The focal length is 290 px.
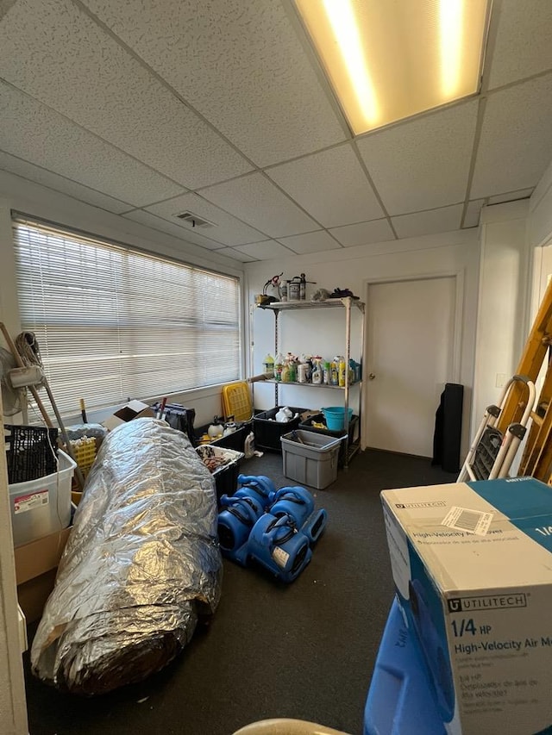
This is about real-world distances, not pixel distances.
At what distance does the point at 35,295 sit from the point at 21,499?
1.47 m

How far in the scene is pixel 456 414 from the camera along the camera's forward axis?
2922 millimetres

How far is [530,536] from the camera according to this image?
508mm

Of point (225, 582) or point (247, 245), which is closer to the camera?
point (225, 582)

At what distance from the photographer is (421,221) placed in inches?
107

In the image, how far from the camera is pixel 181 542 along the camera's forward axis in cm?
136

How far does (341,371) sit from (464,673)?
2.87 metres

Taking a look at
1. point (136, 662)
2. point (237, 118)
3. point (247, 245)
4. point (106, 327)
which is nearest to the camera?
point (136, 662)

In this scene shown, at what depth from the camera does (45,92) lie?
4.13ft

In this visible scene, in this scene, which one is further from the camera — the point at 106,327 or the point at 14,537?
the point at 106,327

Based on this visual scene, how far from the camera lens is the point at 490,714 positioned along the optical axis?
0.41 meters

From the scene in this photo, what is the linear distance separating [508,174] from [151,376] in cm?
338

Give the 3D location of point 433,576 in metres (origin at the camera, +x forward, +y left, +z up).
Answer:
(0.44, -0.24, -0.32)

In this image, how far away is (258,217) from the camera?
2621 mm

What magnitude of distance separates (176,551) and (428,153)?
254 centimetres

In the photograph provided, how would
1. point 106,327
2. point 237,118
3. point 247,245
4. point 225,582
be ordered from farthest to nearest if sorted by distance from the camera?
1. point 247,245
2. point 106,327
3. point 225,582
4. point 237,118

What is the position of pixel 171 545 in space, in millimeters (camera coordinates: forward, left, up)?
(1323, 483, -818)

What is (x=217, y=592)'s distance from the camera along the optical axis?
1443mm

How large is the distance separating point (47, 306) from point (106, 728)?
239cm

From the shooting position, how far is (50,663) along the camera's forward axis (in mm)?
1111

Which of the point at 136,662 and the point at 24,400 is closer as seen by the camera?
the point at 136,662

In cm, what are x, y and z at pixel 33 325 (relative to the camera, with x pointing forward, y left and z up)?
(211, 178, 31)

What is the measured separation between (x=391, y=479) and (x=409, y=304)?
194cm
